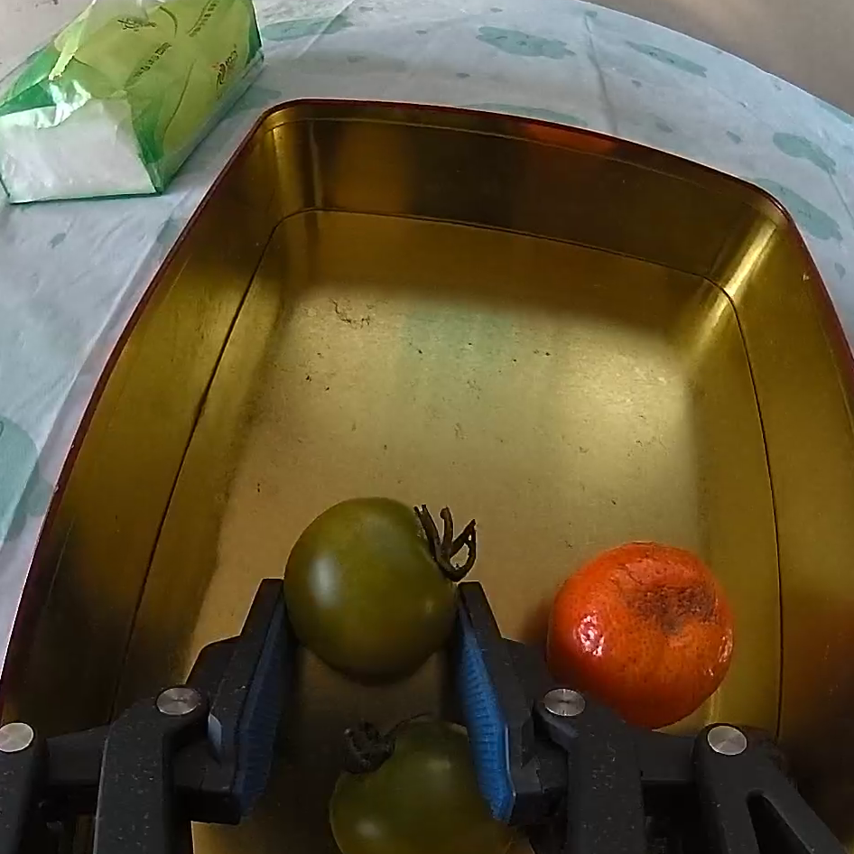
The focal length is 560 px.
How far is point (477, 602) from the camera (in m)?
0.107
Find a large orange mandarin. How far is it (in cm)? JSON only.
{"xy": [643, 635], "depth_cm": 9.4}
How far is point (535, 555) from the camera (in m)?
0.135
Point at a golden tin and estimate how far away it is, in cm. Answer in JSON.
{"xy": [150, 418], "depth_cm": 12.3}
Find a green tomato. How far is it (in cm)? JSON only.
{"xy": [366, 586], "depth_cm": 10.1}
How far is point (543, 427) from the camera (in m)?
0.152
